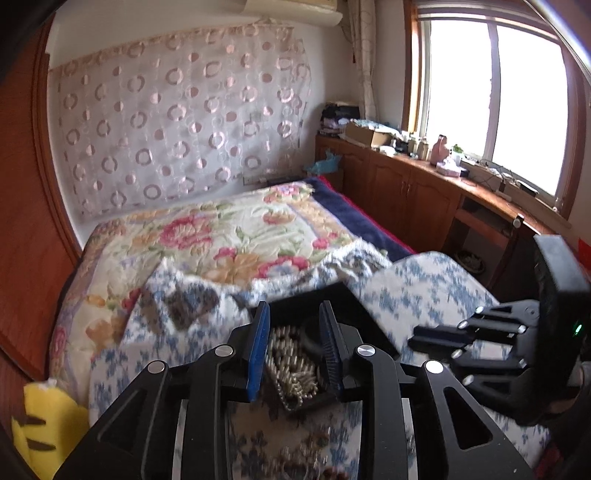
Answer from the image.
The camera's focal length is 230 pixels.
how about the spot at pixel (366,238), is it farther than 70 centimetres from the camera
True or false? true
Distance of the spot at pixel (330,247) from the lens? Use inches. Close to 35.3 inches.
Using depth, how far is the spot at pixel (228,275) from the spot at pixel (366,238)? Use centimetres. Just about 59.8 centimetres.
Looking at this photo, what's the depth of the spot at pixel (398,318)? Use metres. Approximately 0.299 metres.
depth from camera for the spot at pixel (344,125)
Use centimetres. That's 179.6 centimetres.
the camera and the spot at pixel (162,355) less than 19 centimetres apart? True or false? false
